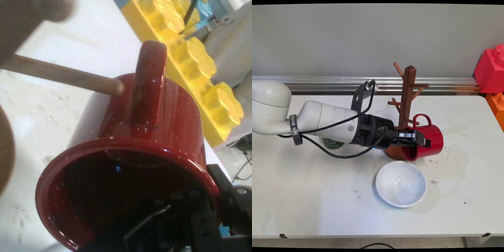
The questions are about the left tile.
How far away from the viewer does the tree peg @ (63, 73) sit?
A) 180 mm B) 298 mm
A
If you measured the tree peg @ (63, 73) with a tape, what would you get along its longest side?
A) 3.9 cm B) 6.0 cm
B
